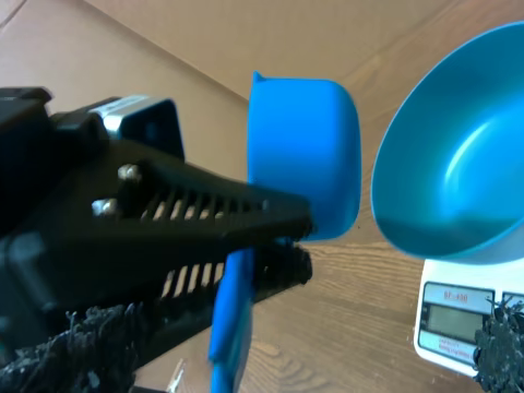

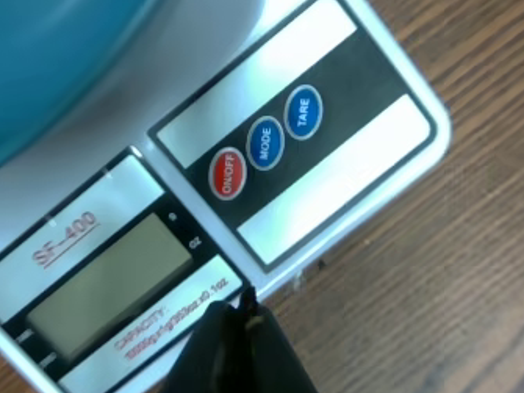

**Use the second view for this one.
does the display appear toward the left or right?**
left

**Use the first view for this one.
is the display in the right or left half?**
right

